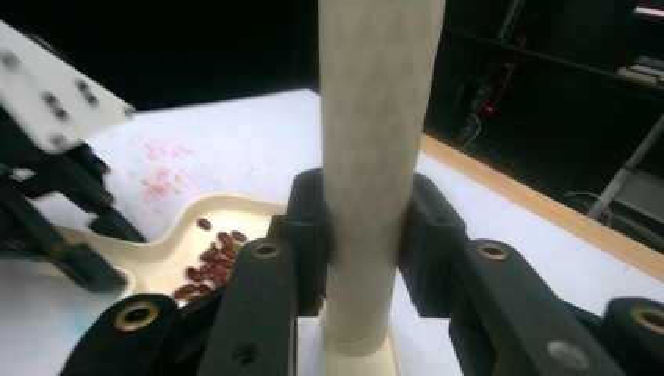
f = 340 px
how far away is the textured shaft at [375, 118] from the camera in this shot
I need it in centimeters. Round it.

7 centimeters

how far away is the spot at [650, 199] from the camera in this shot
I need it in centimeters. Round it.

125 centimeters

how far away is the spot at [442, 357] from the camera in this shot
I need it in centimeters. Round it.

22 centimeters

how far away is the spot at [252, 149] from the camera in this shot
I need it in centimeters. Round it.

41 centimeters

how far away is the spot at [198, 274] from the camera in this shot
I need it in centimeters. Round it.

25 centimeters

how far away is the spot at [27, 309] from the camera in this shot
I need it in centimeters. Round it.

21 centimeters

